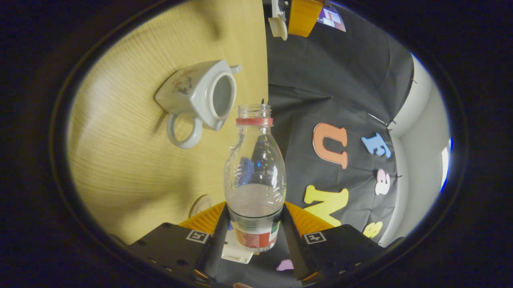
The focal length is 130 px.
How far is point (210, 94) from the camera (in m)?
0.099
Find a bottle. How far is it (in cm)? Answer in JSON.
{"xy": [255, 177], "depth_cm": 9.0}
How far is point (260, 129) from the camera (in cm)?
9.6
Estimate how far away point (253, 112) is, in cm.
9.4
